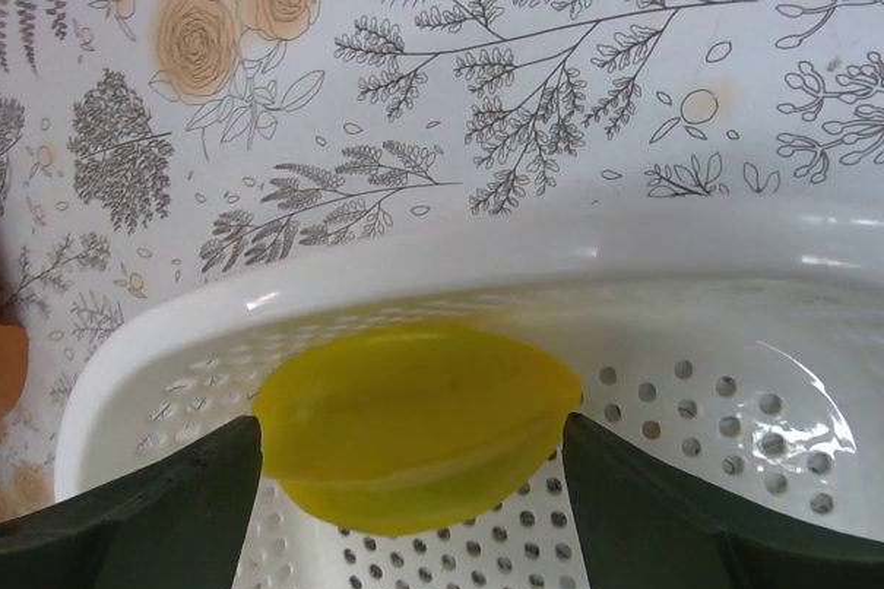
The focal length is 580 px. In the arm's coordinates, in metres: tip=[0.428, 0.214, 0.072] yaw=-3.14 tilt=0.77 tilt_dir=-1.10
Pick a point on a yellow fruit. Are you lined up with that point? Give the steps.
Yellow fruit: pixel (402, 430)
Where the gripper would land if it went straight down: (415, 428)
Offset right in the image ~ -0.003 m
Offset up in the image ~ -0.001 m
Image right, in the arm's axes = (cos(yaw), sin(yaw)) = (cos(-3.14), sin(-3.14)) = (-1.000, -0.002)
Image up, in the arm's axes = (-sin(yaw), cos(yaw)) = (0.002, -1.000)
Move = offset right * image right + offset up * image up = -0.003 * (-1.000, -0.002) + (-0.001) * (0.002, -1.000) = (0.003, 0.001) m
Target = tip + move = (0.428, 0.214) + (0.003, 0.001) = (0.431, 0.215) m
Distance to move = sqrt(0.003**2 + 0.001**2) = 0.003 m
Lined up (within 0.02 m)? 0.003 < 0.02, so yes
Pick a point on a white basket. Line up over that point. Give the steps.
White basket: pixel (719, 325)
Where the gripper would land if it went straight down: (415, 428)
Offset right in the image ~ 0.073 m
Offset up in the image ~ 0.025 m
Image right, in the arm's axes = (cos(yaw), sin(yaw)) = (cos(-3.14), sin(-3.14)) = (-1.000, -0.002)
Image up, in the arm's axes = (-sin(yaw), cos(yaw)) = (0.002, -1.000)
Move = offset right * image right + offset up * image up = 0.073 * (-1.000, -0.002) + 0.025 * (0.002, -1.000) = (-0.073, -0.025) m
Target = tip + move = (0.428, 0.214) + (-0.073, -0.025) = (0.355, 0.189) m
Distance to move = sqrt((-0.073)**2 + (-0.025)**2) = 0.077 m
Lined up already (within 0.02 m)? 0.077 >= 0.02, so no
